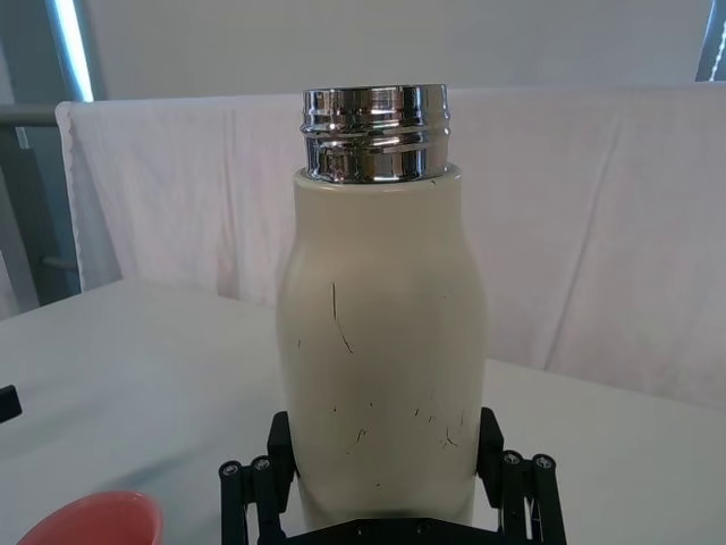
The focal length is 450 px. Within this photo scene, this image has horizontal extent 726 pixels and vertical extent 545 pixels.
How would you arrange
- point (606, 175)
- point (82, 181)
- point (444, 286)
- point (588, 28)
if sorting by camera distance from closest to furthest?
point (444, 286), point (606, 175), point (588, 28), point (82, 181)

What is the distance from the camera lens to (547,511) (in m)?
0.138

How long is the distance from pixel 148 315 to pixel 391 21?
62.9cm

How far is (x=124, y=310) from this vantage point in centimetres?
69.2

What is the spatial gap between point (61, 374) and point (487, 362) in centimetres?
50.1

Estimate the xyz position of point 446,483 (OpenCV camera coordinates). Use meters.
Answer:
(0.026, 0.066, 0.145)

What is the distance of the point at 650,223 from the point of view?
1.533ft

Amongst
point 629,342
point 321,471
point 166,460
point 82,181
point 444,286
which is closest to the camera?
point 444,286

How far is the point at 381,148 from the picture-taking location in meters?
0.110

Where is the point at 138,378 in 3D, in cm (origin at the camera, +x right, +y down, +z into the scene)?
(-26.0, 11.3, 50.5)

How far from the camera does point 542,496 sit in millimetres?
141

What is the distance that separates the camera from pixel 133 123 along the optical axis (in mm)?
795

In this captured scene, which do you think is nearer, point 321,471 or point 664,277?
point 321,471

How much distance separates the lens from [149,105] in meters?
0.770

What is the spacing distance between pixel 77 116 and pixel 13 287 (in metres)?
0.523

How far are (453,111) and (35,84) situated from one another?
1174 mm

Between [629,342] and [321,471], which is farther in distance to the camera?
[629,342]

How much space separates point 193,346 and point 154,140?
419 mm

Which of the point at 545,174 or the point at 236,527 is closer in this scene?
the point at 236,527

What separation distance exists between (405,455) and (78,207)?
0.990 meters

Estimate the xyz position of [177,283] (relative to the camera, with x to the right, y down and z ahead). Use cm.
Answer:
(-36.8, 0.7, 86.4)

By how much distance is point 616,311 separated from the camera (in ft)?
1.657

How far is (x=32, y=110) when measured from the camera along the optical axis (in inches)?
37.30
